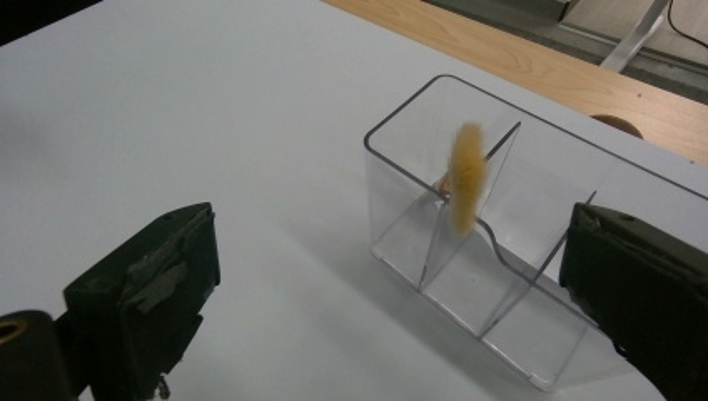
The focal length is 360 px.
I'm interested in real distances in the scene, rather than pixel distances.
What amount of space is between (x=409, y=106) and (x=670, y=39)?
6.039 feet

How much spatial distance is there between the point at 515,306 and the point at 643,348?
8.4 cm

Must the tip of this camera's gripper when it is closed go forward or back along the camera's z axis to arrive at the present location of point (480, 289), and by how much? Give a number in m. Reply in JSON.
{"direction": "forward", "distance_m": 0.052}

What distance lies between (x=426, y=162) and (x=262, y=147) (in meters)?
0.148

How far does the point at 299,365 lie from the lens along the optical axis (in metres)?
0.200

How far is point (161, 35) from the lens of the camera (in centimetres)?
38.9

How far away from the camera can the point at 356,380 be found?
194mm

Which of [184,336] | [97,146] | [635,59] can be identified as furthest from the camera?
[635,59]

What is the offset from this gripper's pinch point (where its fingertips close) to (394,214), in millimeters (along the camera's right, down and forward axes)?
(11, 0, 61)

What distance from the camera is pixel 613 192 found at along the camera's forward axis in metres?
0.150

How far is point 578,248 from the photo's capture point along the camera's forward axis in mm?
83

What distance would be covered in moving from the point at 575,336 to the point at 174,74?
0.377 meters

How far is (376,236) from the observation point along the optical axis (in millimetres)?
215

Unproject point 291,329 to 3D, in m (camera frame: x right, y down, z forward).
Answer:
(-0.036, 0.075, 0.210)

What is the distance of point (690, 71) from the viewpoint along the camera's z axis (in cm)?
131.6

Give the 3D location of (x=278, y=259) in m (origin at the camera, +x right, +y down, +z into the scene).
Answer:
(-0.049, 0.039, 0.236)

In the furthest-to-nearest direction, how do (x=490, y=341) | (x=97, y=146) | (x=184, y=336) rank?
(x=97, y=146) → (x=490, y=341) → (x=184, y=336)

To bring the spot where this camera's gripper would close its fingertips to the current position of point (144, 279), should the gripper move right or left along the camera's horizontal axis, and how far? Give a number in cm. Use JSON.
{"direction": "left", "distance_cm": 4.6}

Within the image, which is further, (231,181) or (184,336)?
(231,181)

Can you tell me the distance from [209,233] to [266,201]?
0.179 m

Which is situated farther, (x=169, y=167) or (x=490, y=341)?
(x=169, y=167)

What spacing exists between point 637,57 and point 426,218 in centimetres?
169.4

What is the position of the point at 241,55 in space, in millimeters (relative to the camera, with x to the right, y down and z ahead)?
(-112, -144, 361)

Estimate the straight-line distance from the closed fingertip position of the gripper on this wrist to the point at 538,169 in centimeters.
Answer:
10.1

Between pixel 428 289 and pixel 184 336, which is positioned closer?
pixel 184 336

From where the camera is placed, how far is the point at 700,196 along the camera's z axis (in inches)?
5.02

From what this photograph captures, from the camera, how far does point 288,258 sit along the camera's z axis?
0.775 ft
